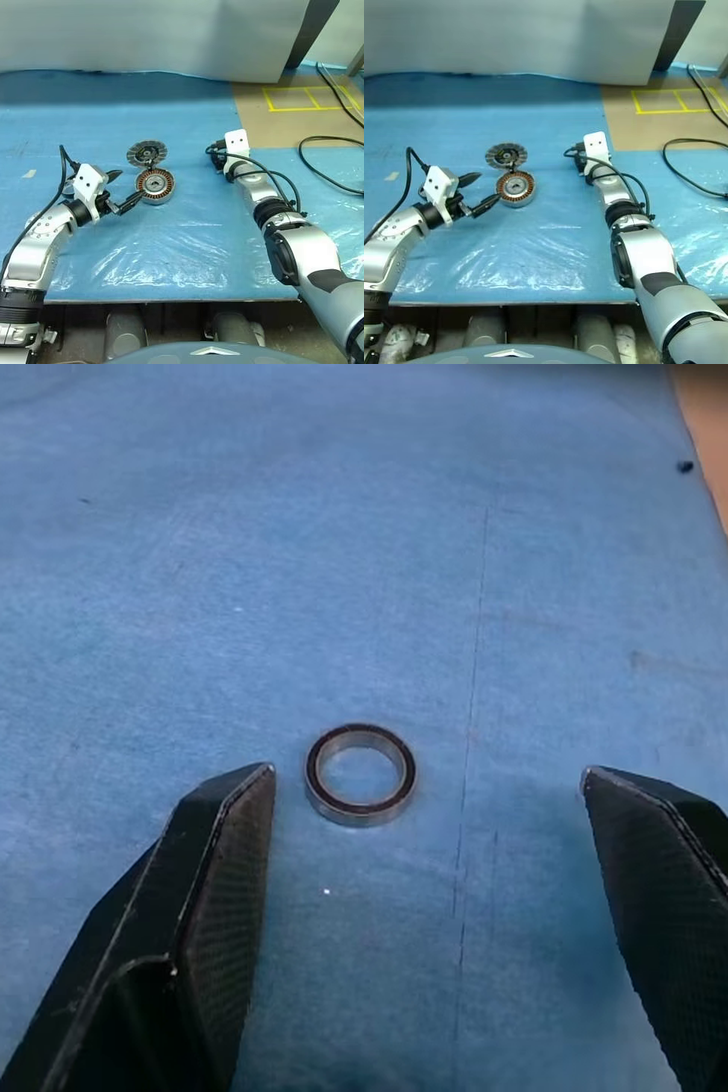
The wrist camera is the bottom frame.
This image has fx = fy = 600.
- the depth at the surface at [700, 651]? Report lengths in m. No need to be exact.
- Estimated at 0.14 m.
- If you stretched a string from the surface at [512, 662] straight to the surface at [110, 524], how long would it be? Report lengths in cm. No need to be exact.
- About 11 cm apart.
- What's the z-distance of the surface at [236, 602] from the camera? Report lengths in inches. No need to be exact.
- 5 in or so.
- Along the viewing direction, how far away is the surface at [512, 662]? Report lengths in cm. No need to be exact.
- About 13 cm.
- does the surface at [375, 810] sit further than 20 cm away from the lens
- No.
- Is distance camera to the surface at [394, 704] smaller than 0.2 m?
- Yes.
